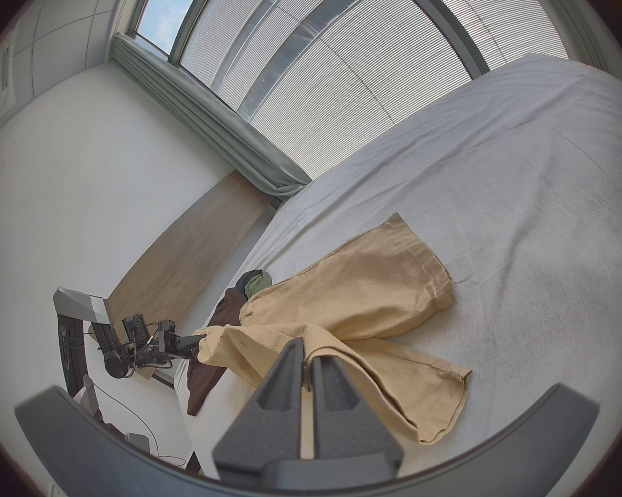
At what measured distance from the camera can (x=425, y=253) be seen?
232 mm

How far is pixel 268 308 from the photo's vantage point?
0.429 m

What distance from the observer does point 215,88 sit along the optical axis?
981 mm

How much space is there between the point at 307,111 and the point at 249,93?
0.450 metres

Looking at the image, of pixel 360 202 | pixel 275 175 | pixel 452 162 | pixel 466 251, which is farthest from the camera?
pixel 275 175

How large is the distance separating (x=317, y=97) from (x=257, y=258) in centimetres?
103.0

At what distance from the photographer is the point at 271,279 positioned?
60.5 centimetres

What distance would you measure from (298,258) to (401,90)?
1087 millimetres

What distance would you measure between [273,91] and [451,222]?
1296 mm

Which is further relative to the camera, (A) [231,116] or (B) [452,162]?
(A) [231,116]

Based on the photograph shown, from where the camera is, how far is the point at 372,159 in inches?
27.06

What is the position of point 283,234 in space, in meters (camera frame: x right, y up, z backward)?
(-0.126, 0.063, -0.839)

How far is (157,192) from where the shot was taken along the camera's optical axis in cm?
90.8

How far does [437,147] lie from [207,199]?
1261 millimetres

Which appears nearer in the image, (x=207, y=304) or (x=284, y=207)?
(x=207, y=304)

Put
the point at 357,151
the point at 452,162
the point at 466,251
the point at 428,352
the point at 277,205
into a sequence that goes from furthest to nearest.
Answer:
1. the point at 277,205
2. the point at 357,151
3. the point at 452,162
4. the point at 466,251
5. the point at 428,352

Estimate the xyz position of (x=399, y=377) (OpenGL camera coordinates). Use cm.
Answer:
(9.8, -14.2, -16.4)

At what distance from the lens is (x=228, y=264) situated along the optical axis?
1073 mm

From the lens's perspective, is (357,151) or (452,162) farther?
(357,151)

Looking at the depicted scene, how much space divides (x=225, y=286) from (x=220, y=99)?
4.490 feet

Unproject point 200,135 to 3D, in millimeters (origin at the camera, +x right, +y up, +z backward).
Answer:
(-861, 880, -1134)

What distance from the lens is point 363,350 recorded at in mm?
216

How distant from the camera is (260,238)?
3.840ft
